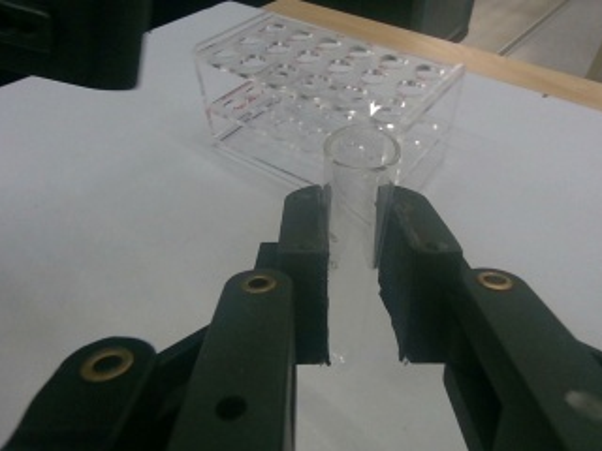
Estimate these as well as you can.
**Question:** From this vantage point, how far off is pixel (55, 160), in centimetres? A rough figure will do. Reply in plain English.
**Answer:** Close to 31 centimeters.

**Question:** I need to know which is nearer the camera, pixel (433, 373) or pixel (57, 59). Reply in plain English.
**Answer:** Pixel (57, 59), by the look of it.

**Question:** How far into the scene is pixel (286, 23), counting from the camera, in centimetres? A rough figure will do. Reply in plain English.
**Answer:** The depth is 29 centimeters.

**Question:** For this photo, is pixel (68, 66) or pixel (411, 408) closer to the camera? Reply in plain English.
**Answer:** That would be pixel (68, 66).

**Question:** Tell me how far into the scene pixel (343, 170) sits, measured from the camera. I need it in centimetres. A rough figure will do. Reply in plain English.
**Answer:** I'd say 8 centimeters.

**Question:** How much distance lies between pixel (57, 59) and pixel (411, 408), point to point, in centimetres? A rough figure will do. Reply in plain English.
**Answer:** Straight line: 18 centimeters.

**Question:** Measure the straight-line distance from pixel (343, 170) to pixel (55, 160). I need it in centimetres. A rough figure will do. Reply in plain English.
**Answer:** Roughly 30 centimeters in a straight line.

